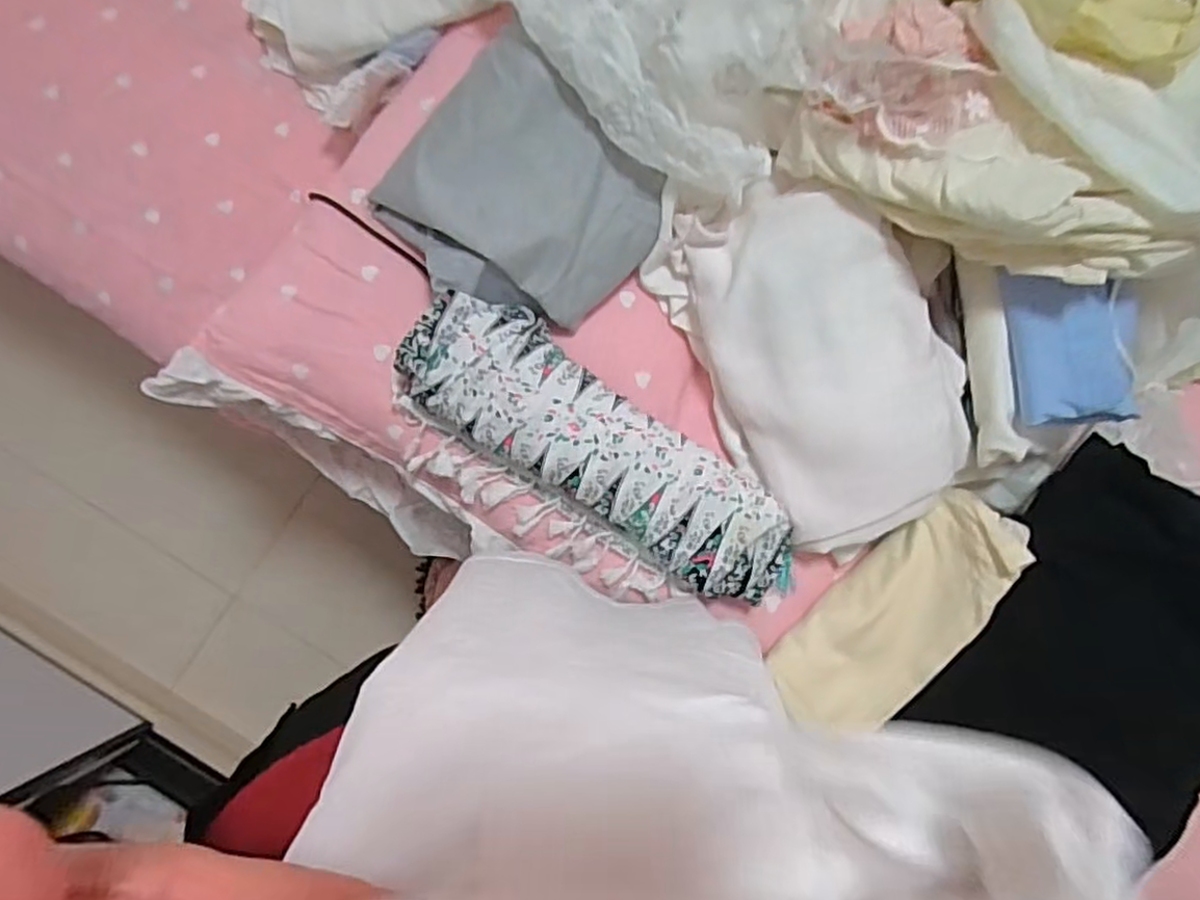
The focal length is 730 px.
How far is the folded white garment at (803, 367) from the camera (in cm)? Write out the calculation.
Edge pixels: (803, 183), (803, 550)
Physical span ≈ 29.0 cm
Apparent span = 550 - 183 = 367 px
Distance = focal length × physical span / apparent span = 730 × 29.0 / 367 = 57.7 cm
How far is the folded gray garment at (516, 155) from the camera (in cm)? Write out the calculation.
Edge pixels: (432, 112), (612, 293)
Physical span ≈ 20.2 cm
Apparent span = √((612 - 432)² + (293 - 112)²) = 255 px
Distance = focal length × physical span / apparent span = 730 × 20.2 / 255 = 57.8 cm
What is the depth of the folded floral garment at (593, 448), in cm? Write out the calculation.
Edge pixels: (412, 325), (790, 570)
Physical span ≈ 35.1 cm
Apparent span = √((790 - 412)² + (570 - 325)²) = 450 px
Distance = focal length × physical span / apparent span = 730 × 35.1 / 450 = 56.9 cm
